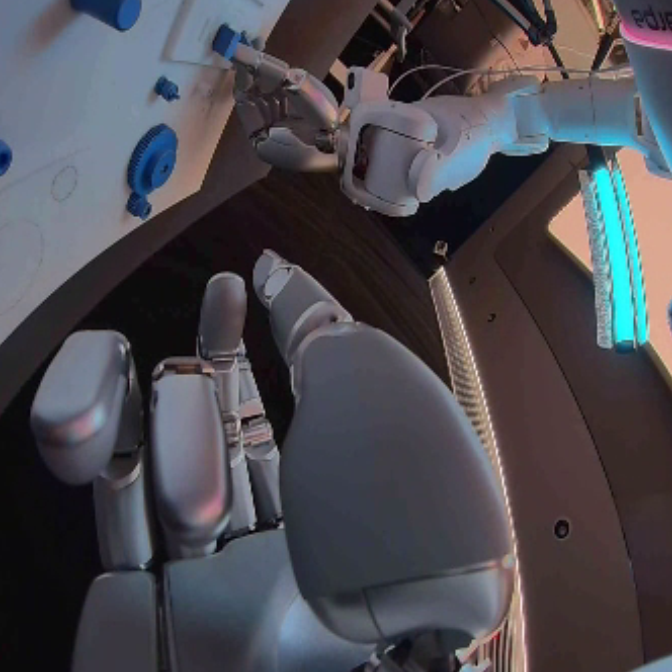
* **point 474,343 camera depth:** 2.25 m.
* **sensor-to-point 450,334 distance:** 2.58 m.
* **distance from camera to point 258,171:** 0.70 m.
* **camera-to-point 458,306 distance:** 2.68 m.
